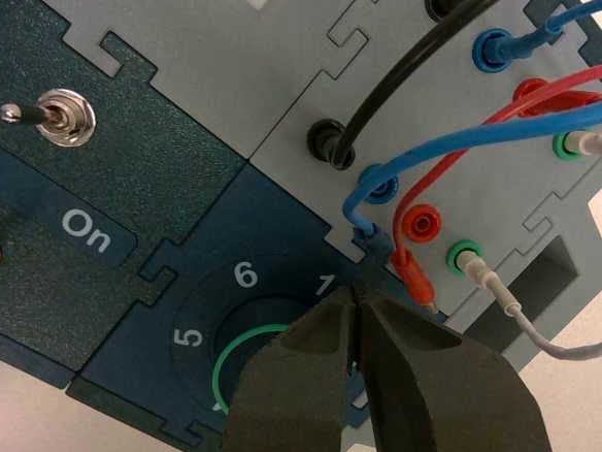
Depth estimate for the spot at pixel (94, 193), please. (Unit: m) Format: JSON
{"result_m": 0.142}

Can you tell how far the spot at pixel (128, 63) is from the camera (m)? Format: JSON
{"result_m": 0.131}

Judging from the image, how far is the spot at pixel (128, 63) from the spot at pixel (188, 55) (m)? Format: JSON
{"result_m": 0.017}

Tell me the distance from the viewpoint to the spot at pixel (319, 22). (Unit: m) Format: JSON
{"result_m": 0.132}

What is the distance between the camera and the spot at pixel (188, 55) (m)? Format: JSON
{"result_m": 0.131}

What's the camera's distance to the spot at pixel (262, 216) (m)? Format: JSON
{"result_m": 0.150}

